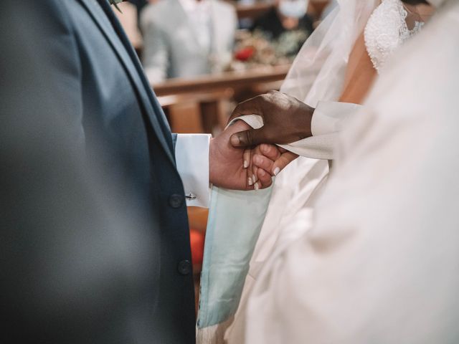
[INFO] estimated depth of the white dress shirt cuff seen at 193,167: 32.7 in.
[INFO] length of the white dress shirt cuff seen at 193,167: 3.5 in.
